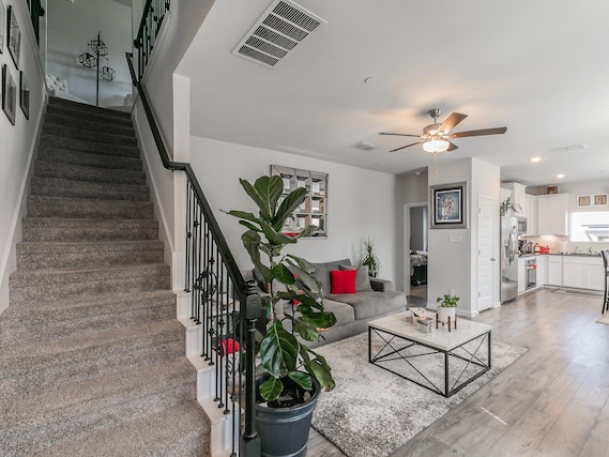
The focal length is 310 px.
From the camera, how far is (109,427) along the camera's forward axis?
1.69 metres

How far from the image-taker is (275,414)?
1.66 meters

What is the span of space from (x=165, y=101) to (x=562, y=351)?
503 cm

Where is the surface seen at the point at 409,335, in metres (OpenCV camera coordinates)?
(1.00, 1.02, 2.94)

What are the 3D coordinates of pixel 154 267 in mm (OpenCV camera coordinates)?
(-1200, 310, 2582)

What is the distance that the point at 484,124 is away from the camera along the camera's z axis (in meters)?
3.63

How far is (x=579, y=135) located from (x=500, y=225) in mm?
2182

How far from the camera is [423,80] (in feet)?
8.67

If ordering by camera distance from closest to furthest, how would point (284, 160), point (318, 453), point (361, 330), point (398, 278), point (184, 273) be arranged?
point (318, 453) < point (184, 273) < point (361, 330) < point (284, 160) < point (398, 278)

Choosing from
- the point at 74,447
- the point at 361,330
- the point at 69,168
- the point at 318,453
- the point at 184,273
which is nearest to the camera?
the point at 74,447

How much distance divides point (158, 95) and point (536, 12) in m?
3.07

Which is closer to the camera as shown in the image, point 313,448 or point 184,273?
point 313,448

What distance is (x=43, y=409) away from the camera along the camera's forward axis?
160 centimetres

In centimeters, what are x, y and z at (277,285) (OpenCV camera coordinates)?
(-33, 72, 400)

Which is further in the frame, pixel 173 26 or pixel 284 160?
pixel 284 160

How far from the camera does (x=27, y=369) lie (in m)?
1.75

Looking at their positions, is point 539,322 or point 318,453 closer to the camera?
point 318,453

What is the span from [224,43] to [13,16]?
151cm

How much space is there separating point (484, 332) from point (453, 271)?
2.50 m

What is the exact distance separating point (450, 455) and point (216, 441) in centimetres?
144

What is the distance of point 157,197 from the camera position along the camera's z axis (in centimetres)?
308

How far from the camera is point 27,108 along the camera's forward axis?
272 cm

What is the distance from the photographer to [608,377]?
2896mm
